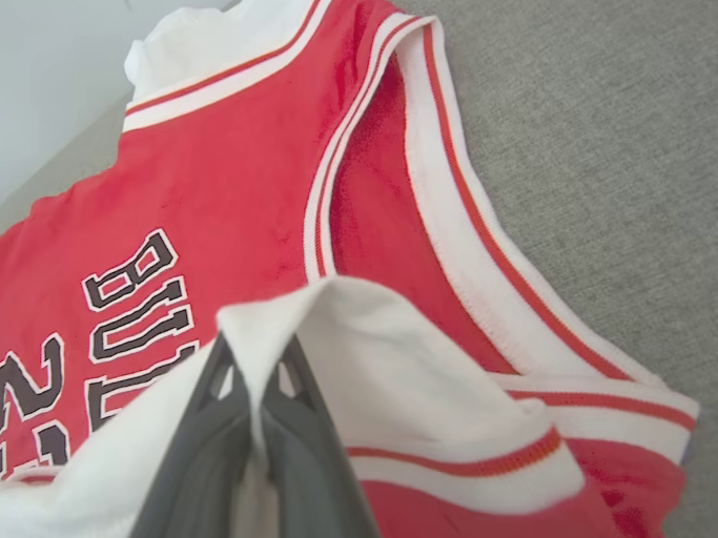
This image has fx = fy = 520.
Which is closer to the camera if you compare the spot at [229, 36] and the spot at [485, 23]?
Between the spot at [229, 36] and the spot at [485, 23], the one that comes first in depth is the spot at [485, 23].
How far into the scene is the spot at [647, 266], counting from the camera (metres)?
The spot at [647, 266] is at a depth of 0.153 m.
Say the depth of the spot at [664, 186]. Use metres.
Relative to the camera, the spot at [664, 186] sits at a depth of 0.160 m.
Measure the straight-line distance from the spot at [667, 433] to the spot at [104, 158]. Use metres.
Measured in 3D, the distance from the spot at [667, 433] to the spot at [104, 158] is 0.331 m.
